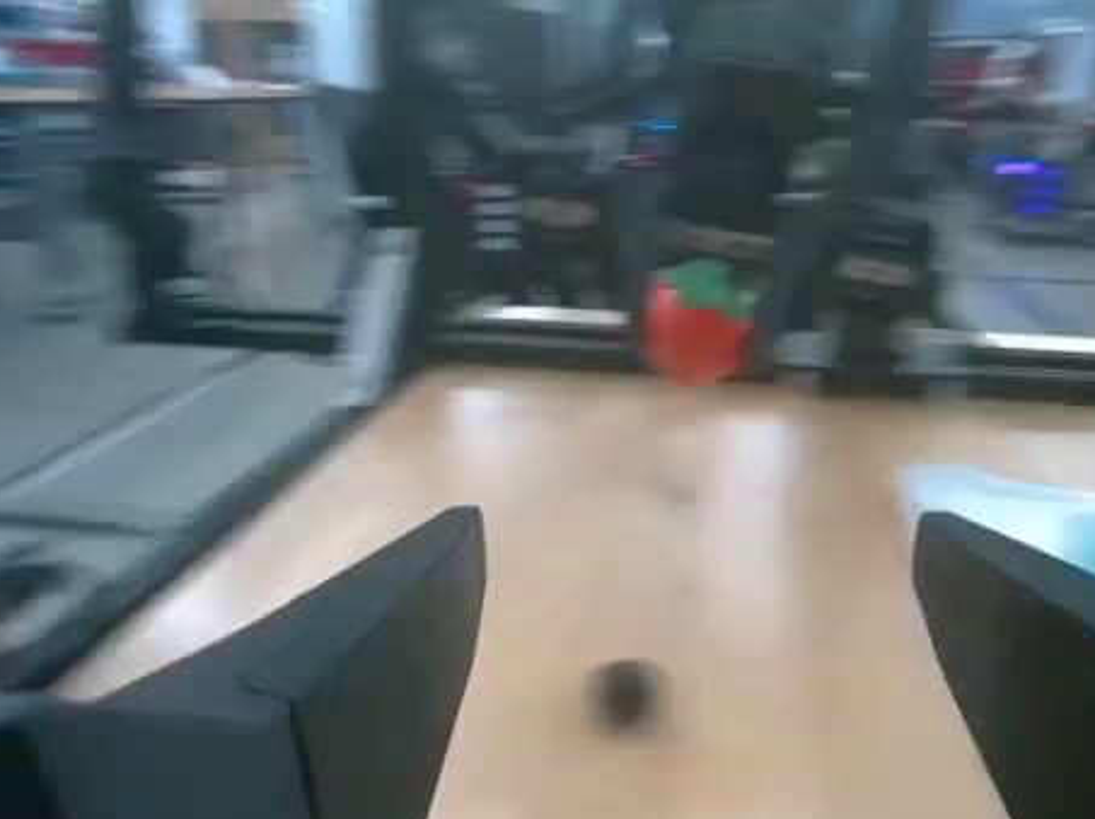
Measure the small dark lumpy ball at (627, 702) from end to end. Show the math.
True size ~ 2.4 cm
Edges: (627, 660), (627, 730)
Apparent size = 730 - 660 = 70 px
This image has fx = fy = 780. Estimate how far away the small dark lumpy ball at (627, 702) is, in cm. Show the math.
Depth = focal length * true size / apparent size = 780 * 2.4 / 70 = 26.7 cm
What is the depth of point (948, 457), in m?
0.492
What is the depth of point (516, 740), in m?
0.271
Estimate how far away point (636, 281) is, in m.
0.324
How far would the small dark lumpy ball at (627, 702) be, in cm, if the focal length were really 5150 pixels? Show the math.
Depth = focal length * true size / apparent size = 5150 * 2.4 / 70 = 176.6 cm
